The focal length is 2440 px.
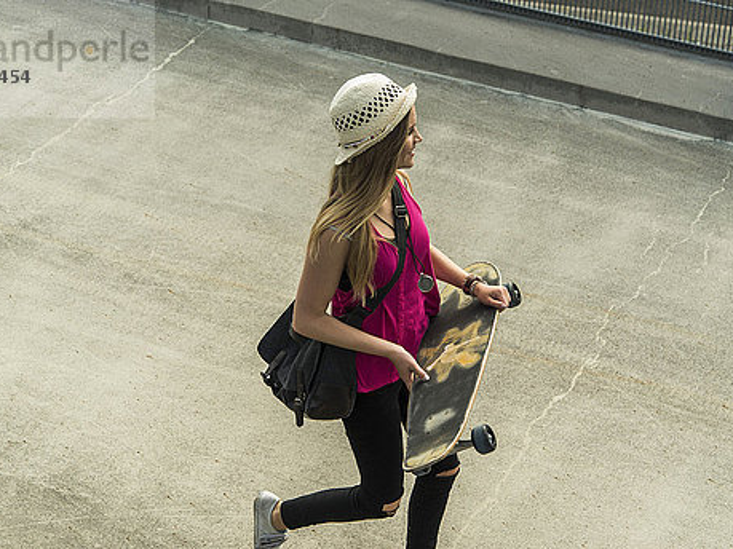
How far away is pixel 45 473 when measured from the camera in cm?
917

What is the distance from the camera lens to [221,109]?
1369cm

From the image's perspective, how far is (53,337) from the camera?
1046 cm

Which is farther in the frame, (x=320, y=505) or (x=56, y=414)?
(x=56, y=414)

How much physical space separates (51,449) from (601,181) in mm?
4138

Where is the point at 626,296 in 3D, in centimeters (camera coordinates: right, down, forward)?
(117, 10, 1094)

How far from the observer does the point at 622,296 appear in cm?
1094

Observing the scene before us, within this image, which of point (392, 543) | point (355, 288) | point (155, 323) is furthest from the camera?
point (155, 323)

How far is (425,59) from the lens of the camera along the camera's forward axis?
47.5 ft

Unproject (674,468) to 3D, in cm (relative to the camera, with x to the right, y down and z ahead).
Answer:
(117, 73, 923)

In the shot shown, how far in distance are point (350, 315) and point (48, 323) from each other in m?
3.77

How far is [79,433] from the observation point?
31.2ft

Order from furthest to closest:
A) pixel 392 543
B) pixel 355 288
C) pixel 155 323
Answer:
pixel 155 323 > pixel 392 543 > pixel 355 288

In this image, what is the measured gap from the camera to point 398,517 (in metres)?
8.84

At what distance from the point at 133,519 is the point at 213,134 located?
4694 millimetres

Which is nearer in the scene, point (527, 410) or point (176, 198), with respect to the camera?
point (527, 410)

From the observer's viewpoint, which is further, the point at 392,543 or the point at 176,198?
the point at 176,198

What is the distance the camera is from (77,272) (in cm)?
1123

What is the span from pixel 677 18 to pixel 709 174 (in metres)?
2.05

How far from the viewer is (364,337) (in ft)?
22.8

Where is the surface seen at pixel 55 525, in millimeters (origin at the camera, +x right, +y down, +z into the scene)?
(-1113, 899, 8747)

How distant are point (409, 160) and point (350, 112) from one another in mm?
315

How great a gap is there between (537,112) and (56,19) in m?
3.45
